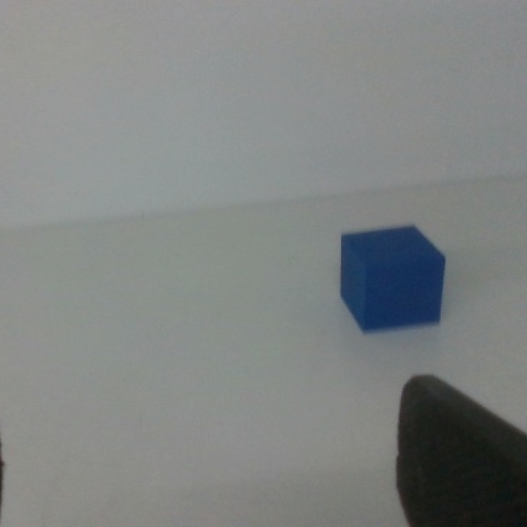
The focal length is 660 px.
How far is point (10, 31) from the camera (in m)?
0.572
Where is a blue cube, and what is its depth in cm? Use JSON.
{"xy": [393, 277], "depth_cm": 42.1}
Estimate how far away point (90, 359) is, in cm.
45.0
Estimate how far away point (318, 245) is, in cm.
56.4
